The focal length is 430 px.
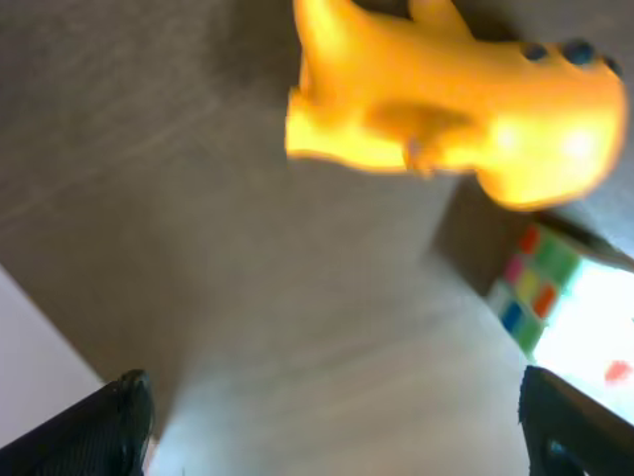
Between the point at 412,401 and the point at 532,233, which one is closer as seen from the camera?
the point at 532,233

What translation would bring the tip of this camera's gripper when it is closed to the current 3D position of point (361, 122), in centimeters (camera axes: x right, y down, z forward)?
(1.5, -7.9, 6.8)

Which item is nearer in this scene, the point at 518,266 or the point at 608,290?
the point at 608,290

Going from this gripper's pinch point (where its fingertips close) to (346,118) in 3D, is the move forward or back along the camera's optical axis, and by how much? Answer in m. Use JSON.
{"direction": "forward", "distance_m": 0.069}

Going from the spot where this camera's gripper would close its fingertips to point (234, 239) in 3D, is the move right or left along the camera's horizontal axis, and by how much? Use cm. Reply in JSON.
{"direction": "left", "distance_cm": 4.9}

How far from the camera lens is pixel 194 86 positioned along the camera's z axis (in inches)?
8.49

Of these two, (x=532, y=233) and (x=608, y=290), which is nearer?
(x=608, y=290)

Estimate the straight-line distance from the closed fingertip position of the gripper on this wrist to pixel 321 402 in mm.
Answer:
208

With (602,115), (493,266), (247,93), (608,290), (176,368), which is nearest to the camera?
(602,115)

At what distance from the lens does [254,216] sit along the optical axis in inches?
9.46

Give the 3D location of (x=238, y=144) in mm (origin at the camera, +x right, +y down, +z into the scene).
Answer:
(-41, -49, 226)

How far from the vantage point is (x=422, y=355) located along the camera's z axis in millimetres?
273

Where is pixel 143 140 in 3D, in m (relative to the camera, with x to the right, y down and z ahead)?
(-0.091, -0.051, 0.226)

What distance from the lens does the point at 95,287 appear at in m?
0.26

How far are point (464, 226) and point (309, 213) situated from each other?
0.09 m

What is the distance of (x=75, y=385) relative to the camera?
10.31 inches

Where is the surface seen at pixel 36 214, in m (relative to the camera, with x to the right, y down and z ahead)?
(-0.157, -0.013, 0.241)

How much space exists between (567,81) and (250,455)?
0.30 metres

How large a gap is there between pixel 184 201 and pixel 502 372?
0.23 metres

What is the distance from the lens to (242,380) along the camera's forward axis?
28.2cm

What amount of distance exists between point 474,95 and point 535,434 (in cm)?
11.7

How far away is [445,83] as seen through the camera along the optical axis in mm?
157

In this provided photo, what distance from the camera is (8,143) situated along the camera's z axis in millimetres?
227

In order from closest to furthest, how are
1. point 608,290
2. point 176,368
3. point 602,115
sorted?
point 602,115 → point 608,290 → point 176,368

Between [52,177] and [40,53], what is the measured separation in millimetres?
63

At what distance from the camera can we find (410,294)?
0.26 metres

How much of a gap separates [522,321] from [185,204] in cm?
18.9
